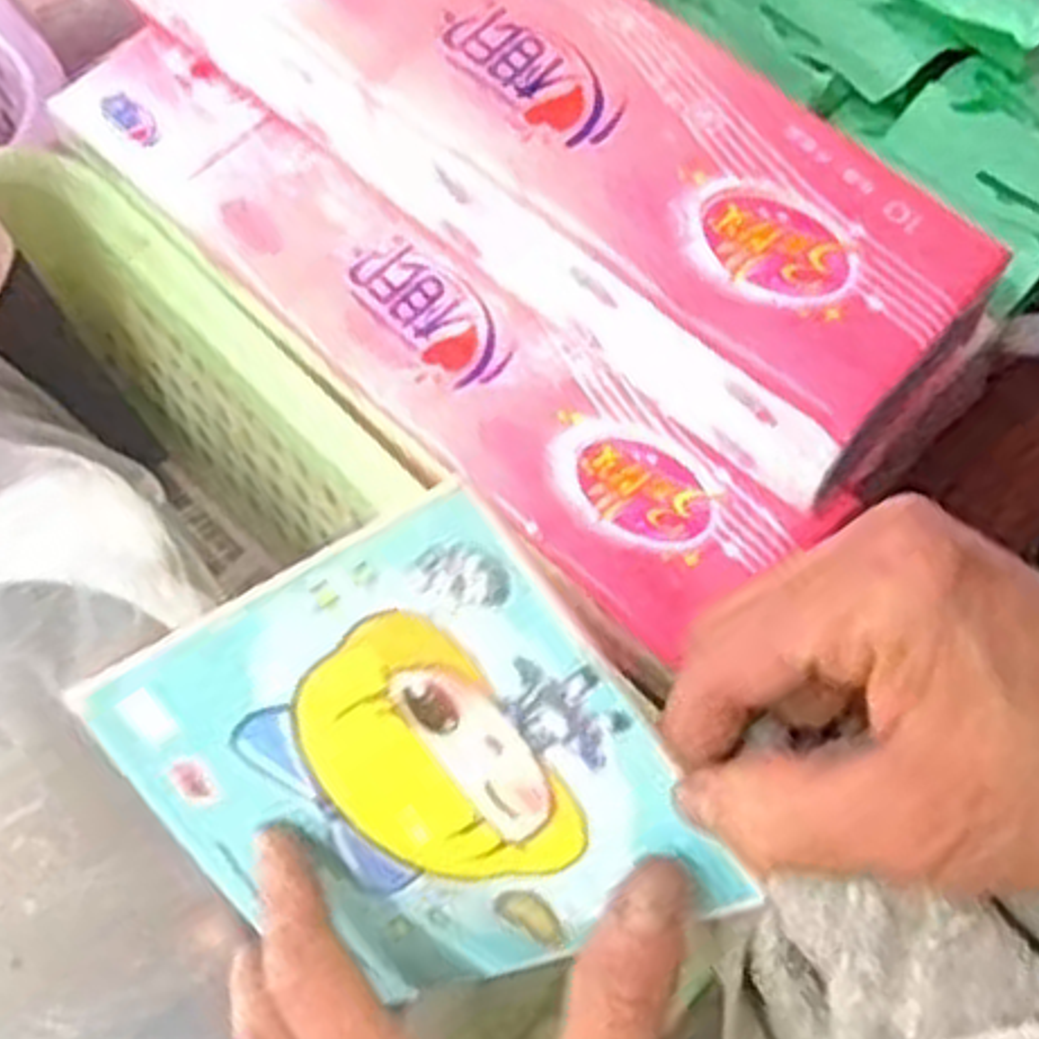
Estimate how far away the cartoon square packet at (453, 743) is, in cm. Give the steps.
Opposite edges: (301, 560), (546, 966)
True span ≈ 10.7 cm
Apparent span = √((546 − 301)² + (966 − 560)²) = 474 px
Focal length ≈ 1550 px
Depth = focal length × true span ÷ apparent span = 1550 × 10.7 ÷ 474 = 35.0 cm
